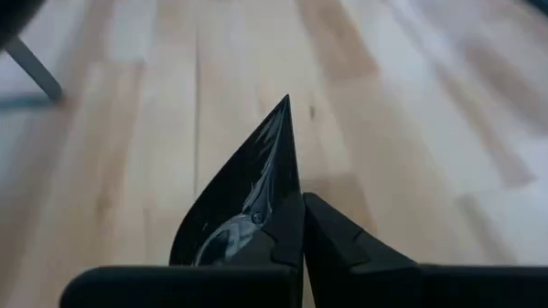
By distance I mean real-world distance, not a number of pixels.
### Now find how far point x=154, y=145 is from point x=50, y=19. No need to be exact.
That's roughly 23 centimeters.

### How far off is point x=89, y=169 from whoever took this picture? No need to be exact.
That's 18 centimeters.

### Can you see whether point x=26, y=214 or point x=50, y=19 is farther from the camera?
Point x=50, y=19 lies farther out.

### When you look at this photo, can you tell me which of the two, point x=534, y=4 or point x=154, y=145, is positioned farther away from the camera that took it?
The farther one is point x=534, y=4.

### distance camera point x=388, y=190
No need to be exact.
16 centimeters, roughly.

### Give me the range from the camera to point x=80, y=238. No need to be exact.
Somewhere near 15 centimeters.

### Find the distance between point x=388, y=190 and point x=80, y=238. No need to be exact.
I get 16 centimeters.

